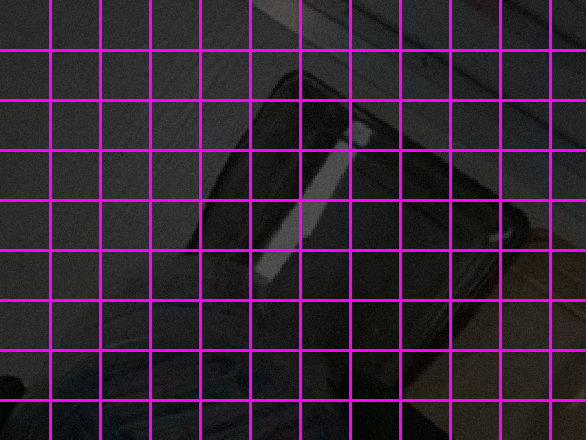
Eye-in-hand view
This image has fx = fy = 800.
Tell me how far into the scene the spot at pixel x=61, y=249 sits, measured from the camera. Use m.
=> 0.299
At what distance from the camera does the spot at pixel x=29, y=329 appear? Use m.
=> 0.299
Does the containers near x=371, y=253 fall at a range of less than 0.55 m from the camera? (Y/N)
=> Y
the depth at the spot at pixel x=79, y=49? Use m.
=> 0.299
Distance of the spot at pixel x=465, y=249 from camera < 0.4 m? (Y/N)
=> Y
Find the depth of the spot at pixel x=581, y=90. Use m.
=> 0.304
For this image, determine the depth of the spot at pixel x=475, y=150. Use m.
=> 0.304
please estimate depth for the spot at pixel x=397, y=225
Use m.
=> 0.287
